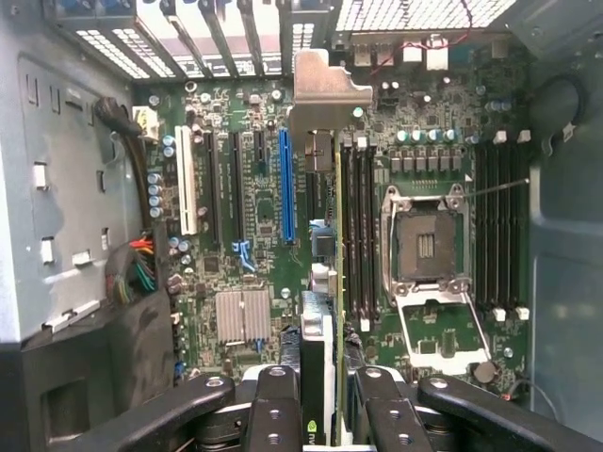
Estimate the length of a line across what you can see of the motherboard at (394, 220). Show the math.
Real span ≈ 31.5 cm
Opposite edges: (154, 220), (526, 220)
Span in pixels = 526 − 154 = 372 px
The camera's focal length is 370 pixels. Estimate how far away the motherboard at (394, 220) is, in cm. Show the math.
Distance from the camera = focal length × real span ÷ span in pixels = 370 × 31.5 ÷ 372 = 31.3 cm
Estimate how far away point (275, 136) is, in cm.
30.7
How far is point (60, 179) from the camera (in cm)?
20.3
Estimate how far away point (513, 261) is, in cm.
31.6
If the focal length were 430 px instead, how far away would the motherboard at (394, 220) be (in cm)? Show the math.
Distance from the camera = focal length × real span ÷ span in pixels = 430 × 31.5 ÷ 372 = 36.4 cm
